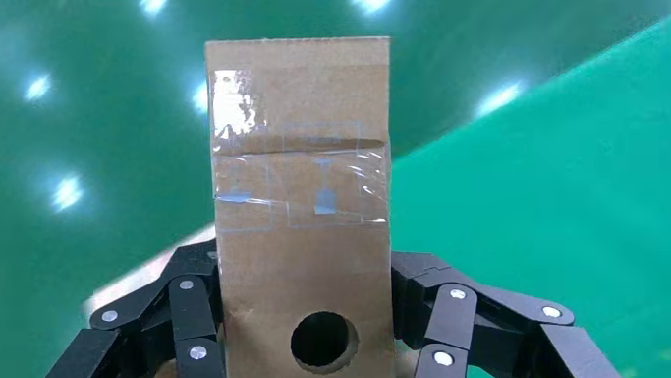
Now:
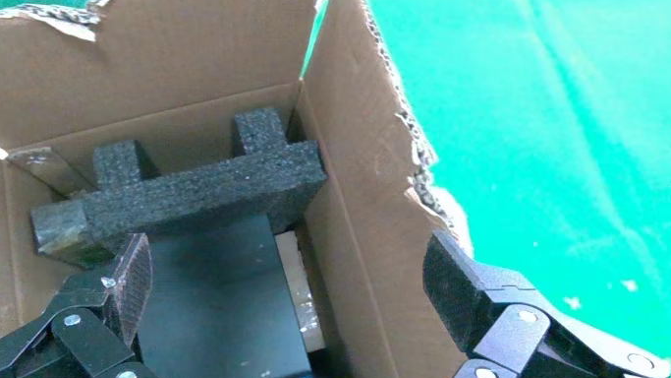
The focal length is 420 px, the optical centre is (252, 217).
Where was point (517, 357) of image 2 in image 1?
on the gripper
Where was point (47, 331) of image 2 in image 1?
on the gripper
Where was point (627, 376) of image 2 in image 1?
on the gripper
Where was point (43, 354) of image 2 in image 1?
on the gripper
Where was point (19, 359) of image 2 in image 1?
on the gripper
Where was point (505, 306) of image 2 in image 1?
on the gripper
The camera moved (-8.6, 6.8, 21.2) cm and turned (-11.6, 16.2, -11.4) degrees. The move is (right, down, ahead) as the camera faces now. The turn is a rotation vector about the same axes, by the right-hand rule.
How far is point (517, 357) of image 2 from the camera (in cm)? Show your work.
In image 1: it moves with the camera, so can't triangulate
Depth ~ 9.0 cm
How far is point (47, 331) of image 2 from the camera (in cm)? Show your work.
In image 1: it moves with the camera, so can't triangulate
Depth ~ 10.6 cm
